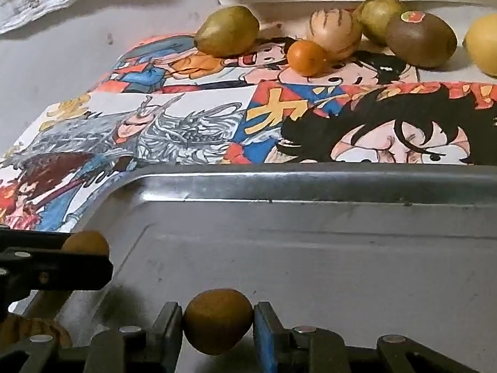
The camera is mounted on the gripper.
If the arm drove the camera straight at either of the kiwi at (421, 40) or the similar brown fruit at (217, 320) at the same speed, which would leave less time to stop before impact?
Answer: the similar brown fruit
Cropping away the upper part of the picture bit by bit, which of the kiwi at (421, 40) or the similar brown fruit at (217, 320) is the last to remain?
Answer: the similar brown fruit
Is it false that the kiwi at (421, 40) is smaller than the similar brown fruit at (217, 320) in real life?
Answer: yes
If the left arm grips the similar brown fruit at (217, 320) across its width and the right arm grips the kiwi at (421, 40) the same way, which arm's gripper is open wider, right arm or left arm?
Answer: right arm
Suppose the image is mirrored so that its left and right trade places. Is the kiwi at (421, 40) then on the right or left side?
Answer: left
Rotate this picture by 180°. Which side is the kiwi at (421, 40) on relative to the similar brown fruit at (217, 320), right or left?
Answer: left
